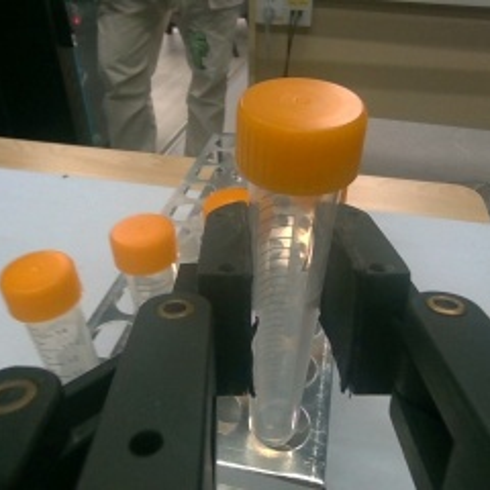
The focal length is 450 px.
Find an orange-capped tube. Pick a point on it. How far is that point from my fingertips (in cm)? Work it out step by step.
Where the fingertips would meet: at (287, 270), depth ~ 11.2 cm
Orange-capped tube: at (143, 241), depth ~ 13.7 cm
Ahead = object depth - fingertip depth = 13.7 - 11.2 = 2.5 cm
Right of the fingertips ~ -4.2 cm
Down from the fingertips ~ -0.7 cm
Total distance = sqrt(ahead**2 + right**2 + down**2) = sqrt(2.5**2 + (-4.2)**2 + (-0.7)**2) = 4.9 cm
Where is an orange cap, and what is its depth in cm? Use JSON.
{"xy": [37, 280], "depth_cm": 12.3}
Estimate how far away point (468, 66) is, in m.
1.313
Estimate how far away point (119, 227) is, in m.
0.143
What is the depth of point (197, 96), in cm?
141.4
